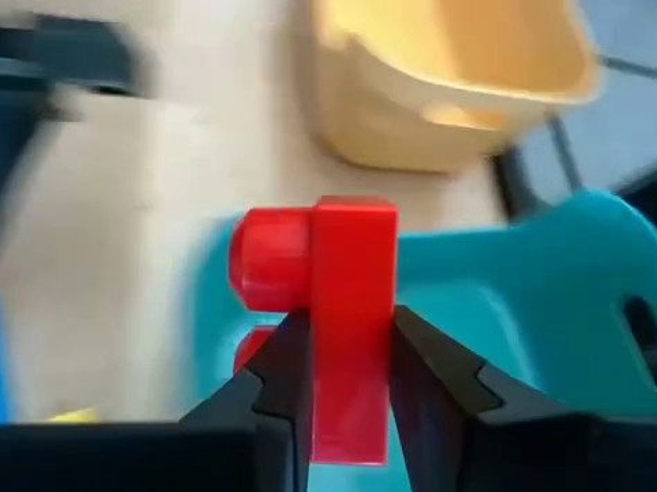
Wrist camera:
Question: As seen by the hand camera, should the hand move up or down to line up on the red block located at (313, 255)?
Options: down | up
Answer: up

